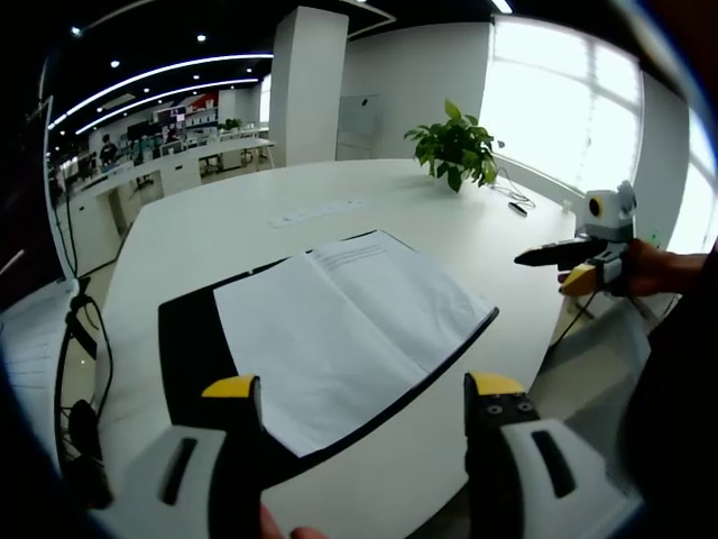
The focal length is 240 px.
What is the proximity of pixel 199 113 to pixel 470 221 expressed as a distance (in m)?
8.194

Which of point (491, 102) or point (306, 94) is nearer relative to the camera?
point (491, 102)

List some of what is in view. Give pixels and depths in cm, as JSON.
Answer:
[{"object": "folder", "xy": [337, 325], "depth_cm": 30.8}]

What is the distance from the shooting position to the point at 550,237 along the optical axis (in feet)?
2.272

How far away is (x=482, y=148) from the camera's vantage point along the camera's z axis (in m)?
0.785

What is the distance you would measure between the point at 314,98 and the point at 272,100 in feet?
1.957

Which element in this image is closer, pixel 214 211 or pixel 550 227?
pixel 214 211

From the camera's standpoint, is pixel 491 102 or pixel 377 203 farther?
pixel 491 102

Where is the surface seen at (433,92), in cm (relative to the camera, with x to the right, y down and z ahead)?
(84.8, -208.7, 212.3)

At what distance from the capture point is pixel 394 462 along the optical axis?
0.574 ft

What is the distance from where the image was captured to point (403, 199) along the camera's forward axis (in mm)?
751

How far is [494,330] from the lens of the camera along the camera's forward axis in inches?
12.74

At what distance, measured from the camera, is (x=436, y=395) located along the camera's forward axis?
0.239m

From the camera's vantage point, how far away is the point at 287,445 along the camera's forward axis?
0.582 feet

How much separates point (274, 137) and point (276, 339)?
3.078 metres

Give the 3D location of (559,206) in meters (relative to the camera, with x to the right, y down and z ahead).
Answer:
(1.492, -0.481, 1.275)

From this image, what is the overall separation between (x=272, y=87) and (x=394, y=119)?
1688mm

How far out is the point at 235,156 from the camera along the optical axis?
12.843 ft
